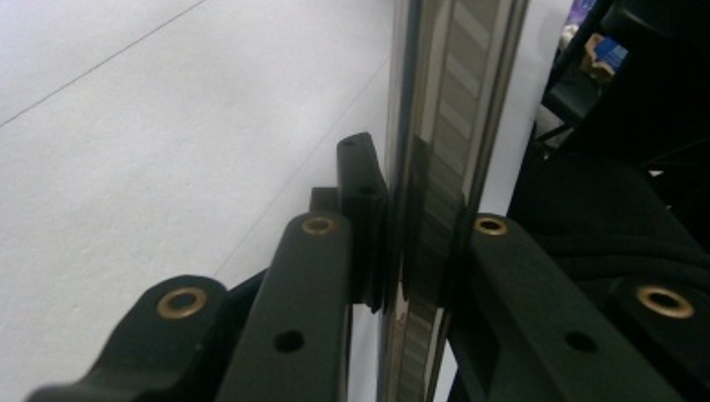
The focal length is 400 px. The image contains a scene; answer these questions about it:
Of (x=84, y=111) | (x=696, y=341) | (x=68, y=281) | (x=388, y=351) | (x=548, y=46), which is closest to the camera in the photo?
(x=696, y=341)

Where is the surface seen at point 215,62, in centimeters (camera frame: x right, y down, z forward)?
(-6.7, -6.6, 18.9)

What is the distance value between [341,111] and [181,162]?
86 millimetres

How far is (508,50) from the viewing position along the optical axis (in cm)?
5.4

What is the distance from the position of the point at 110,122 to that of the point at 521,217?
21.3cm

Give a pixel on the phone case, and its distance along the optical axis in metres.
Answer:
[441,148], 0.062 metres

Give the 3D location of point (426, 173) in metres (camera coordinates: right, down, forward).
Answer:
(0.012, -0.004, 0.064)

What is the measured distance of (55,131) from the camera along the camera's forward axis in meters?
0.147

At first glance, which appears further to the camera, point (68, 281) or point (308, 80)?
point (308, 80)

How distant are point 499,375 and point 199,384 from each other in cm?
4.5

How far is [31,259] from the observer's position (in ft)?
0.420

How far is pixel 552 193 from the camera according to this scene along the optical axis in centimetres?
23.8

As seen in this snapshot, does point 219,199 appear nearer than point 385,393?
No

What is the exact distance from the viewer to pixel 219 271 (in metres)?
0.151

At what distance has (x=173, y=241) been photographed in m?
0.149

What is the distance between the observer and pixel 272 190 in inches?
6.86

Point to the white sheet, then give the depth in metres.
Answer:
(150,148), 0.159 metres

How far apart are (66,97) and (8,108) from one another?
18 mm

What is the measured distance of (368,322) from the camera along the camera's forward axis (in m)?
0.167
